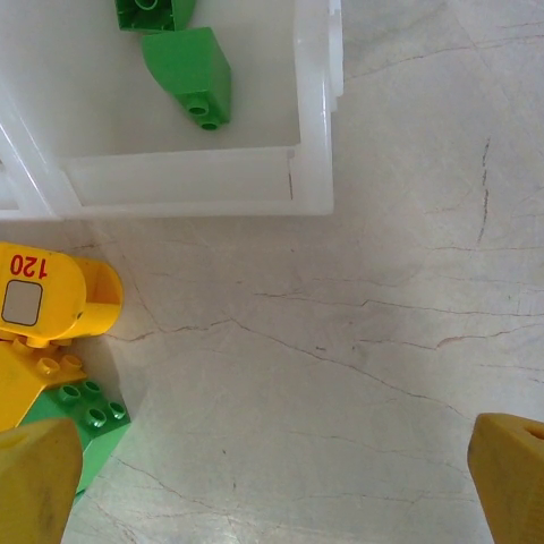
Prompt: Viewed from the camera, which direction does the green lego located at (187, 62) move if it trades places with the yellow cube brick located at (16, 371): right or left?
Response: left

Prompt: Rotating the picture 90 degrees counterclockwise, which would sit farther right, the small green brick located at (150, 17) or the yellow cube brick located at (16, 371)?
Response: the yellow cube brick

Prompt: Which side of the frame, right or left, holds the yellow cube brick located at (16, 371)?
Response: left

Prompt: Compared with the yellow cube brick located at (16, 371), does the green lego located at (187, 62) have more room between it and the photo's top edge?
Response: no

Prompt: Suppose you trimmed away the right half of the picture. Would most of the small green brick located at (150, 17) remain?
Response: yes

Prompt: To move the green lego located at (187, 62) toward the middle of the image, do I slide it left or right?
Response: right

